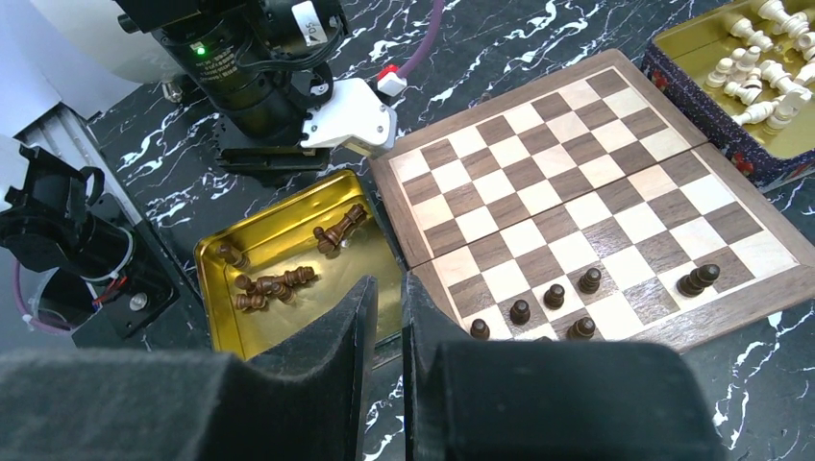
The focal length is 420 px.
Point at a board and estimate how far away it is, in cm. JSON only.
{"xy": [640, 208], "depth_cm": 34.9}
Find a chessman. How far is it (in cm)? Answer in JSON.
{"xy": [273, 285], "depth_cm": 39.1}
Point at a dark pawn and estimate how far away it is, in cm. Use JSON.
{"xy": [703, 276], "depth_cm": 28.4}
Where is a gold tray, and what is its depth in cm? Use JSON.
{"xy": [273, 235], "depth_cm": 42.6}
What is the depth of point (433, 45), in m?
0.524
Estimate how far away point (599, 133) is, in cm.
39.0
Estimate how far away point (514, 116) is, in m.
0.419
